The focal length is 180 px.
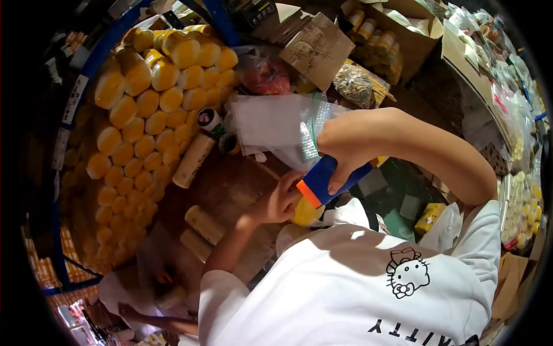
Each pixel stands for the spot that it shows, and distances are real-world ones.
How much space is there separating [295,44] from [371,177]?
1.088 meters

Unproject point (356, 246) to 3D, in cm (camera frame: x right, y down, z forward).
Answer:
(12.9, 13.0, 28.2)

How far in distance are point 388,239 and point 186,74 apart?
2.167 feet

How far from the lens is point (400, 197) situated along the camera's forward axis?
1238 millimetres

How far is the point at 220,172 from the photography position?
685 millimetres

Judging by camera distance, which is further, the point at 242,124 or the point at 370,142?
the point at 242,124

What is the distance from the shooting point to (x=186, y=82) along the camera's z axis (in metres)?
0.436

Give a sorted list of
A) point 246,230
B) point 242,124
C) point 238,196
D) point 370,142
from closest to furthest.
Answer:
1. point 370,142
2. point 246,230
3. point 242,124
4. point 238,196

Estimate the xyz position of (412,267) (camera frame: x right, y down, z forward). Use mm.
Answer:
(164, 120, 160)

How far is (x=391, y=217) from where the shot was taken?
1217 mm

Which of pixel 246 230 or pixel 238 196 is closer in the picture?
pixel 246 230

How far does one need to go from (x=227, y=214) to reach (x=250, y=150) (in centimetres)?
28.0

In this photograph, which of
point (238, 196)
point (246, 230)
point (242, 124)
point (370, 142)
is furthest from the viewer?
point (238, 196)

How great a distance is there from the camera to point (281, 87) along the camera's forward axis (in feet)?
2.023

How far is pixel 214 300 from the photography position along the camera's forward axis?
9.59 inches

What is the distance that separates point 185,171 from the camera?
0.647 meters

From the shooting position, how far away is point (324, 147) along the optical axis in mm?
203

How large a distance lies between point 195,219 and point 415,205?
160.1 centimetres

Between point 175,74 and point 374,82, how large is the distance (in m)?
0.758

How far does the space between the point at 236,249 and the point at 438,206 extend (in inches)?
57.23

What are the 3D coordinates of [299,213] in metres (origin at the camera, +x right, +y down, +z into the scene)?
(0.031, 0.084, 0.371)

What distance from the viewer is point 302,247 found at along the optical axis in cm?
33.2
